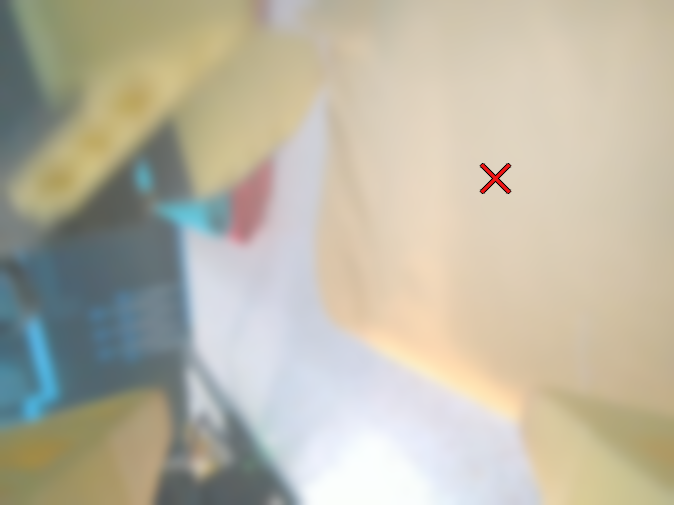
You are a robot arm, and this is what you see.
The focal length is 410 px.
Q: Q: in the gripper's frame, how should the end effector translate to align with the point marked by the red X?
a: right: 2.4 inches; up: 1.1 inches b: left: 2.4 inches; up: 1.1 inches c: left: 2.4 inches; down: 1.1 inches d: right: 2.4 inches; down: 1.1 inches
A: a
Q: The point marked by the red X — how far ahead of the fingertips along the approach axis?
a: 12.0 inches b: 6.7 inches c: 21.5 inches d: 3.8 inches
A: d
